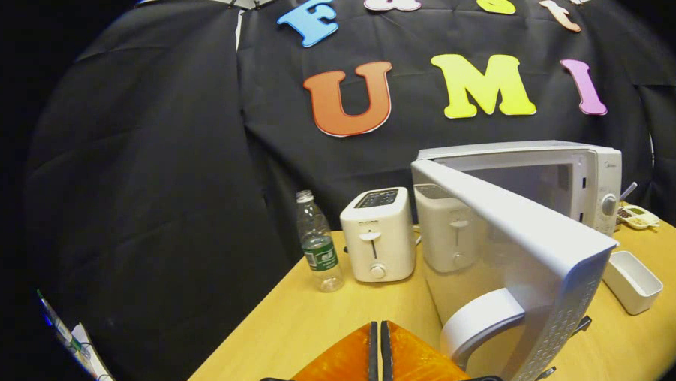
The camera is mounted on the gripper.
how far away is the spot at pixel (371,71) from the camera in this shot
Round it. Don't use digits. Seventy-three centimetres.
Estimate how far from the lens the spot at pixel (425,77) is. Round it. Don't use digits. Seventy centimetres.
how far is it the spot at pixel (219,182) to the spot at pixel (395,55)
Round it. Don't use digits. Seventy-five centimetres.
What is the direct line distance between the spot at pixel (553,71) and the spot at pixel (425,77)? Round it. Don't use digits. Fifty-four centimetres.
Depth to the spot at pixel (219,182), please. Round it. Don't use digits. Seventy-two centimetres.
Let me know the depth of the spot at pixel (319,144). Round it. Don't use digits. Eighty centimetres.
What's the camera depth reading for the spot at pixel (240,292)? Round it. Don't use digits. Seventy-two centimetres.
